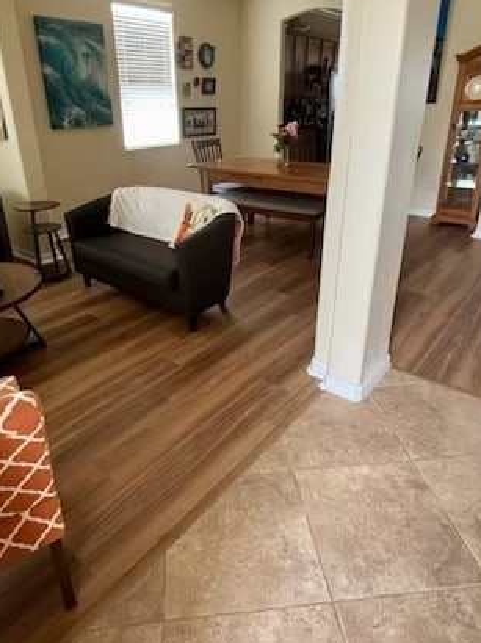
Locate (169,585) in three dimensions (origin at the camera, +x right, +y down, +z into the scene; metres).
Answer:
(-0.23, 0.86, 1.45)

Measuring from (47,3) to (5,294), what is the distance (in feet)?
11.2

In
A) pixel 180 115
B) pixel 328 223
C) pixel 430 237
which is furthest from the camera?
pixel 180 115

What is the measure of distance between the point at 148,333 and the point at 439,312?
205cm

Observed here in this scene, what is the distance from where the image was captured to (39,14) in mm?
4186

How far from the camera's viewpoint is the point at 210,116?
6.32 meters

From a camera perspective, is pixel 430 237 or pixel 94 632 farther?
pixel 430 237

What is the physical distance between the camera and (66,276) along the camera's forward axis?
154 inches

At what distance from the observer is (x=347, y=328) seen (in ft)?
7.43

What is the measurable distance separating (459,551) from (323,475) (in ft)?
1.75

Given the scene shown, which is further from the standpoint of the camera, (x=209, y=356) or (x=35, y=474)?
(x=209, y=356)

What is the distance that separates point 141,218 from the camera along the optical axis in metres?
3.53

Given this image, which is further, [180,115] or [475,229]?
[180,115]

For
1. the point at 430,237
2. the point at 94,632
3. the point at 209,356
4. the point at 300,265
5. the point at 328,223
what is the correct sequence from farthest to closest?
the point at 430,237 > the point at 300,265 > the point at 209,356 > the point at 328,223 > the point at 94,632

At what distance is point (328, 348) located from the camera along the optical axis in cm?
239

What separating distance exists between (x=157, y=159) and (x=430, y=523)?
5220 mm

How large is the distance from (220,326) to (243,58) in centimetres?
515

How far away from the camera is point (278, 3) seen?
236 inches

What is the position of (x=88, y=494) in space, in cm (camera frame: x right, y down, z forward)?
(-61, 69, 177)

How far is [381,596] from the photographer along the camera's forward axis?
144cm

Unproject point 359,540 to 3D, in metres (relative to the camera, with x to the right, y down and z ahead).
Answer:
(0.42, 0.78, 1.62)

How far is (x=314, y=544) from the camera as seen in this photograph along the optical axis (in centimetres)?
160

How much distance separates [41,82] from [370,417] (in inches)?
172
